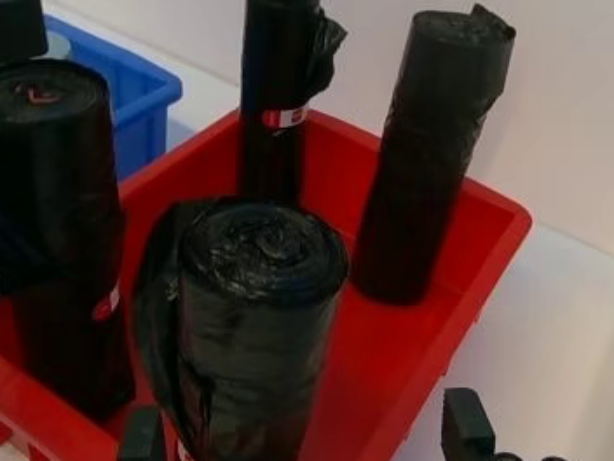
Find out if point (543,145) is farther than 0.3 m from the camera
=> Yes.
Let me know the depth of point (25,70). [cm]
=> Roughly 23.1 cm.
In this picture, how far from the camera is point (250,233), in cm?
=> It's roughly 18.3 cm from the lens.
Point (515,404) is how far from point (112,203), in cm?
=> Best guess: 23.5 cm.
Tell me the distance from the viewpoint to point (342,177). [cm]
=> I'd estimate 41.1 cm.
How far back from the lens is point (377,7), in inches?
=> It's about 18.0 in away.
